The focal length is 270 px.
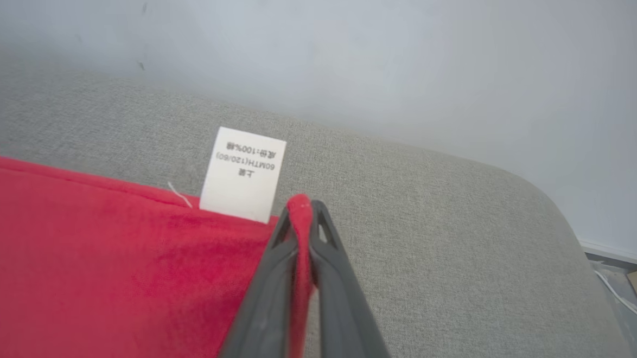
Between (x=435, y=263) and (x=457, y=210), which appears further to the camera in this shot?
(x=457, y=210)

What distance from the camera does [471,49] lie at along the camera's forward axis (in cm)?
34.3

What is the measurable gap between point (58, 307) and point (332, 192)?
0.175 meters

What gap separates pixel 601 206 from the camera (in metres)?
0.549

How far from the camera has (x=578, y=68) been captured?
1.128 feet

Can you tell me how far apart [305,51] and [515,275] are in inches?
13.60

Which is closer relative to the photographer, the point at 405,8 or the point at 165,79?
the point at 405,8

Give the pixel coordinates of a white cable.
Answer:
(623, 301)

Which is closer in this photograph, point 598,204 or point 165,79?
point 165,79

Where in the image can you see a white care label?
[243, 173]

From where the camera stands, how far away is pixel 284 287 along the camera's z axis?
0.218 ft

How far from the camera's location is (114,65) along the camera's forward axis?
0.414m

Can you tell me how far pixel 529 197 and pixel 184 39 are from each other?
0.487 metres

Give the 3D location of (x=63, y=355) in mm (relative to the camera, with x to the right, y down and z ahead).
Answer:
(-110, 76, 107)

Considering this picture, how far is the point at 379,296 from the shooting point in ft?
0.569

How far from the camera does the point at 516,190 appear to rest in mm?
301

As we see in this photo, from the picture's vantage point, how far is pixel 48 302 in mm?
116

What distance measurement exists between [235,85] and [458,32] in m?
0.320

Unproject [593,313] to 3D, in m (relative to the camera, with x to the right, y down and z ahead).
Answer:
(0.239, 0.117, 0.222)
